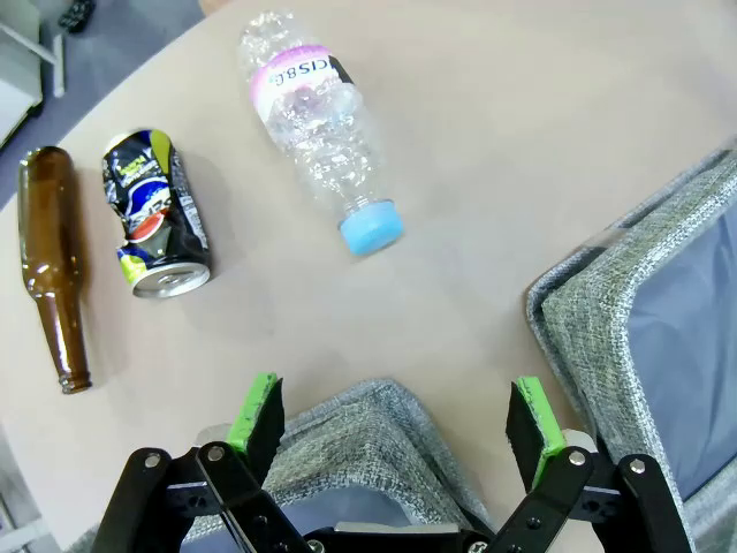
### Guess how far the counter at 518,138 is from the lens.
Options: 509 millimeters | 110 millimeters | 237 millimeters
237 millimeters

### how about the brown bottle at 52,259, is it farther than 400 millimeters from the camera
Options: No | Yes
No

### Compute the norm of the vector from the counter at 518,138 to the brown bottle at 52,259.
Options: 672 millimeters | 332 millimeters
332 millimeters

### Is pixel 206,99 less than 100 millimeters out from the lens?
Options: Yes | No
No

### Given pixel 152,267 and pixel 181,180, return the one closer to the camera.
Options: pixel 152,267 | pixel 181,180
pixel 152,267

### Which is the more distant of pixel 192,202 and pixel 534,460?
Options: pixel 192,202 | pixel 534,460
pixel 192,202

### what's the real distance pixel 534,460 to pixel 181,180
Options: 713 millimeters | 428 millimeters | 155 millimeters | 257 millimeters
257 millimeters

